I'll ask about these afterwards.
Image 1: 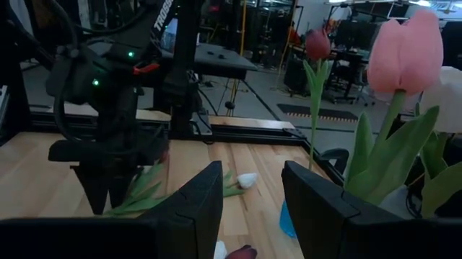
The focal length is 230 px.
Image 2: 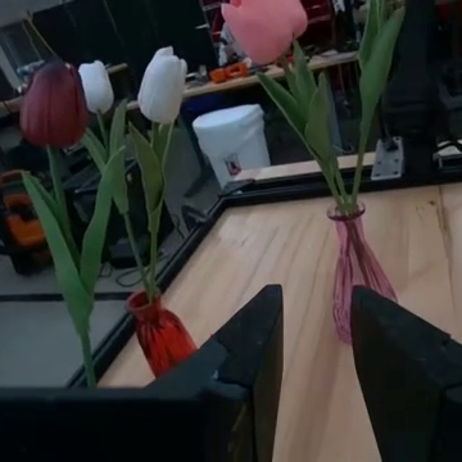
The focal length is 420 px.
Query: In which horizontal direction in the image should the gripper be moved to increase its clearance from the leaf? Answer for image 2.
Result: right
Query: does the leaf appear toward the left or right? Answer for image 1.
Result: right
